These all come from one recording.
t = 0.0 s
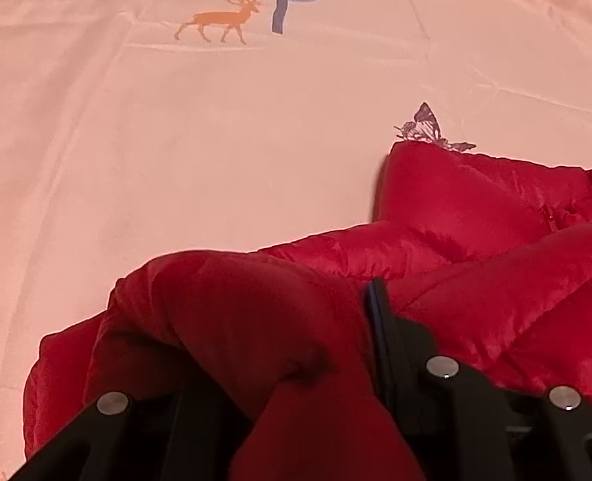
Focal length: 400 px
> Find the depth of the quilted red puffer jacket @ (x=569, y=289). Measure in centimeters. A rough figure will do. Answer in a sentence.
The depth is 12 cm.
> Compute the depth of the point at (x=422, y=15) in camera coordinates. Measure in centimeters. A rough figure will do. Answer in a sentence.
It's about 34 cm away.
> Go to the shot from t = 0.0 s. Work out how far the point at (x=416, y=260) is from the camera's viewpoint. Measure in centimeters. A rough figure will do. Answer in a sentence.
It's 17 cm away.
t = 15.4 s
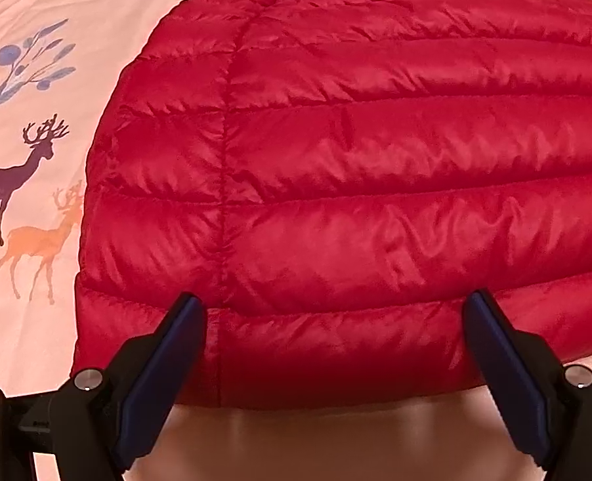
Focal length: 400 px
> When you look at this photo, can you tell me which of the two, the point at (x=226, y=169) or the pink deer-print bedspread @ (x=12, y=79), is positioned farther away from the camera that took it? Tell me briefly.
Farther: the pink deer-print bedspread @ (x=12, y=79)
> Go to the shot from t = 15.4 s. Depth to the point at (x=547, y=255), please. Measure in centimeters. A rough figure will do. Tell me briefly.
About 11 cm from the camera.
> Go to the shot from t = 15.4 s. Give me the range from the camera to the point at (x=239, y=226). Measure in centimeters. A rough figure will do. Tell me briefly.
Approximately 12 cm.
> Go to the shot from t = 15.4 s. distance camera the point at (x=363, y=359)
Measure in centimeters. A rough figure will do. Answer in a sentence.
I'd estimate 11 cm.
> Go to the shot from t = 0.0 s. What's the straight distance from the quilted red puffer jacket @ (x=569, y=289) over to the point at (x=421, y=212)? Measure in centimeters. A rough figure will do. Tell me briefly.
Estimated: 8 cm.
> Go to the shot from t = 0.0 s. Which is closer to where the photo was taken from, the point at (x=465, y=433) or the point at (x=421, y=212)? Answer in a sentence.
The nearer one is the point at (x=465, y=433).
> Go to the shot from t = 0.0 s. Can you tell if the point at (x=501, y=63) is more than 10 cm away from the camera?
Yep
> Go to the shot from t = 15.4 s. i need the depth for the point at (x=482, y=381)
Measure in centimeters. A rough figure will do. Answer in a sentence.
It's about 12 cm away.
